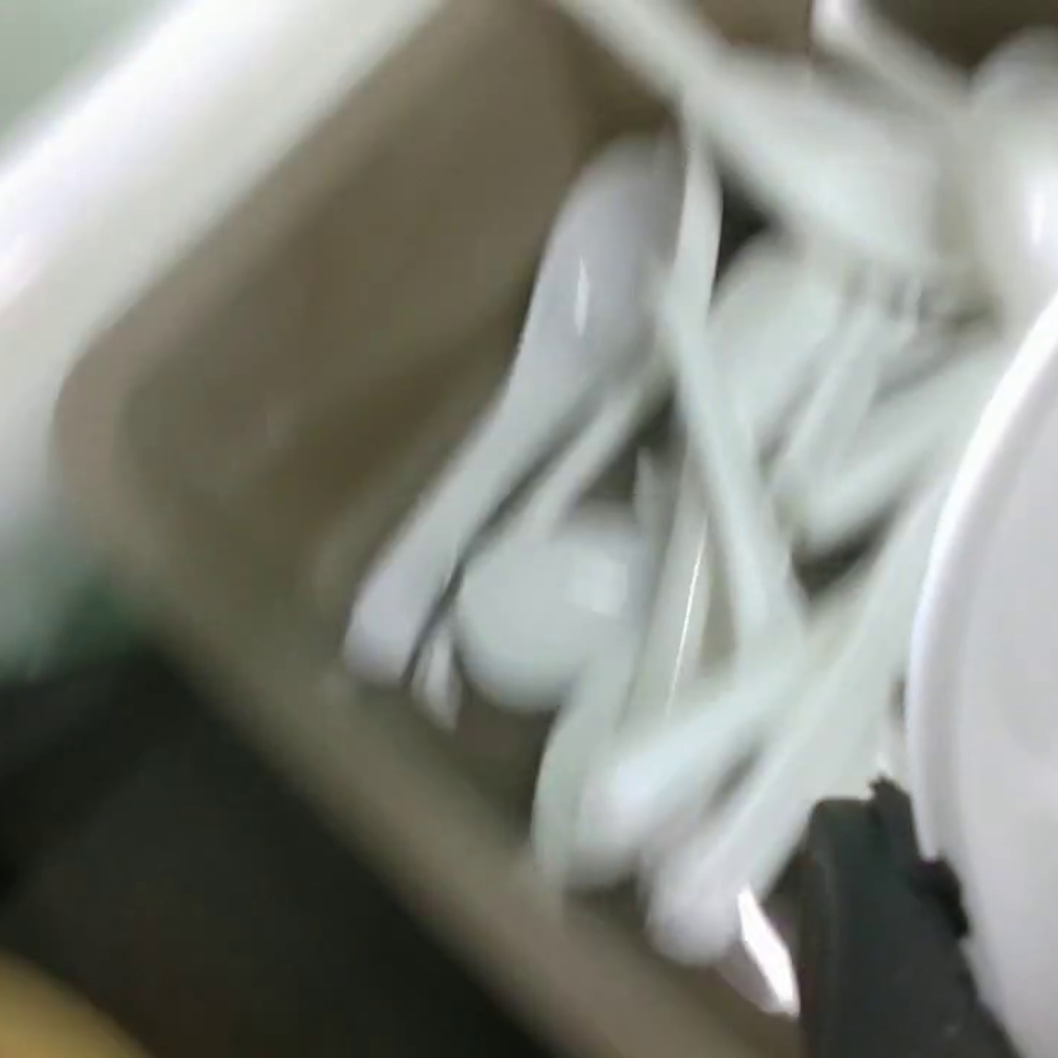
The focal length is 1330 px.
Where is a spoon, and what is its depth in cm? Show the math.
Pixel: (609, 244)
Edge pixels: (388, 681), (667, 152)
Size in the image = √((667 - 388)² + (681 - 152)²) = 598 px
Actual size ≈ 15.5 cm
Depth = focal length × actual size / size in the image = 1330 × 15.5 / 598 = 34.5 cm
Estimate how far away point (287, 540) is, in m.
0.33
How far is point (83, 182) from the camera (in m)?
0.25
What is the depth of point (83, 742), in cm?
32.2
